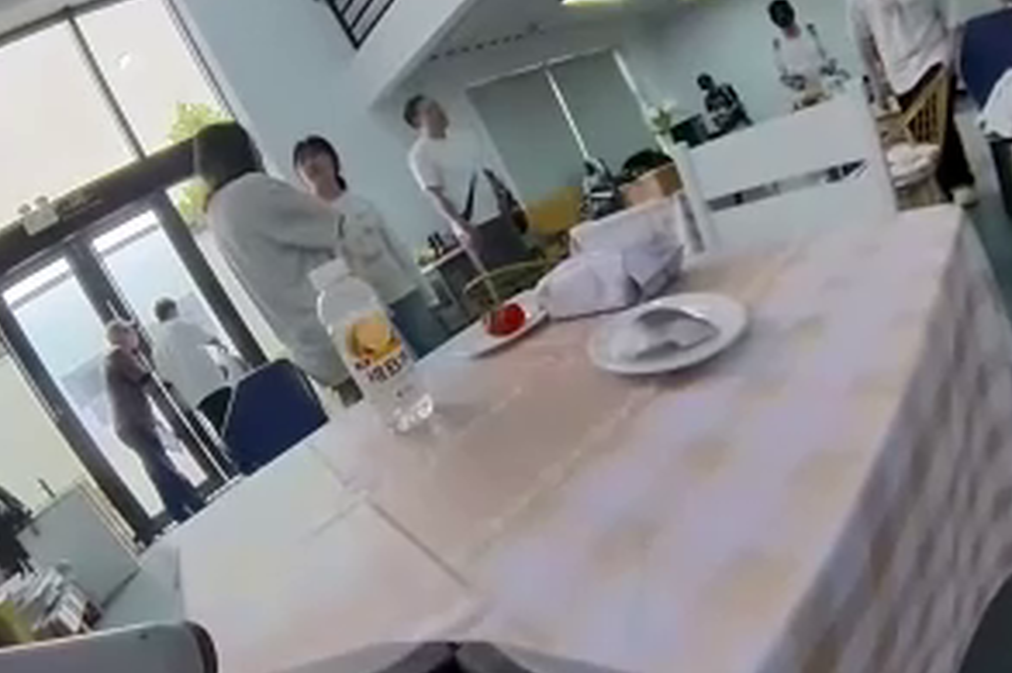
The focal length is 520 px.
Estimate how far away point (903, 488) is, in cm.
20.6
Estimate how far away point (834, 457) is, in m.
0.209
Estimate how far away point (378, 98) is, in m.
4.268
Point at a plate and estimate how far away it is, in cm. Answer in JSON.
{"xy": [720, 319], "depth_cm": 38.4}
